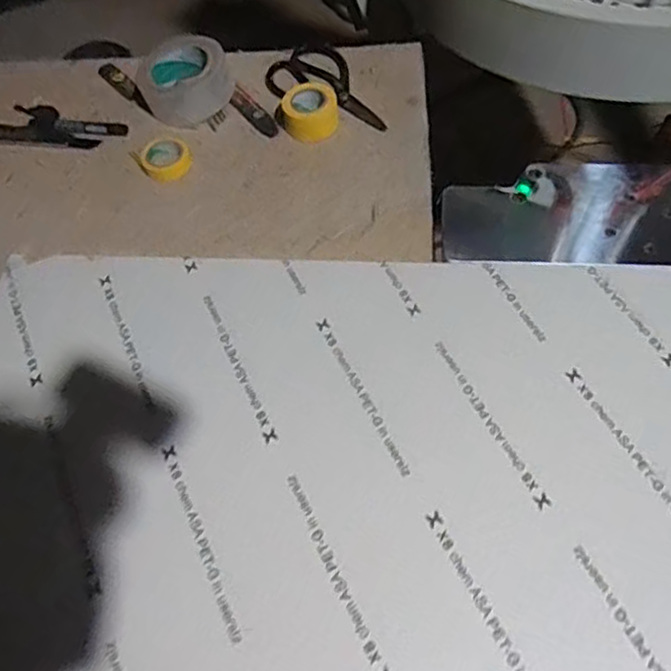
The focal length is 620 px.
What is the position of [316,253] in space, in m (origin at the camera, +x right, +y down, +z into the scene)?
(-0.021, -0.088, 0.669)

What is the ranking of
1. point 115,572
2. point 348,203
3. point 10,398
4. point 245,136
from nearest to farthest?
1. point 115,572
2. point 10,398
3. point 348,203
4. point 245,136

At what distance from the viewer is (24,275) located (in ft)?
2.152

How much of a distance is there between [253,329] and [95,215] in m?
0.257

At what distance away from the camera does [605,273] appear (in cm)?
61.4

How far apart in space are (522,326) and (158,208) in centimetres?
42.3

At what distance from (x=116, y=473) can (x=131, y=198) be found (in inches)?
13.27

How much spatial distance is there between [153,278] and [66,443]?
0.614 feet

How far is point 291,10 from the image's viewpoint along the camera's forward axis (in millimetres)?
2447

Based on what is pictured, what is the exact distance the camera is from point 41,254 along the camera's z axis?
677 millimetres

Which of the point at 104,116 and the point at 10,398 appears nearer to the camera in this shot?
the point at 10,398

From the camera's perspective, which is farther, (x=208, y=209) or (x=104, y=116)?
(x=104, y=116)

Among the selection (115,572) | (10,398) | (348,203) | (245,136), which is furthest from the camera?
(245,136)

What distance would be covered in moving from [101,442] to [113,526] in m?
0.076

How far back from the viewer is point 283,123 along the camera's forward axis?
78.0cm

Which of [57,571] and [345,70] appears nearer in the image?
[57,571]

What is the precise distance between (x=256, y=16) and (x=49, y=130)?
1.932 m

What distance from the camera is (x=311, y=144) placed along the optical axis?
0.762 meters

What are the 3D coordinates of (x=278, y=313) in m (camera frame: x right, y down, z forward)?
(-0.056, -0.022, 0.614)

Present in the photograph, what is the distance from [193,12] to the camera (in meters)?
2.436

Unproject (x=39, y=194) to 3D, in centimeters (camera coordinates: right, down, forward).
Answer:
(-35.4, -16.8, 74.5)

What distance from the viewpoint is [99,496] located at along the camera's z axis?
54.0 centimetres

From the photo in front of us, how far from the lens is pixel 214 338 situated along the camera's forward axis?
60.4 centimetres
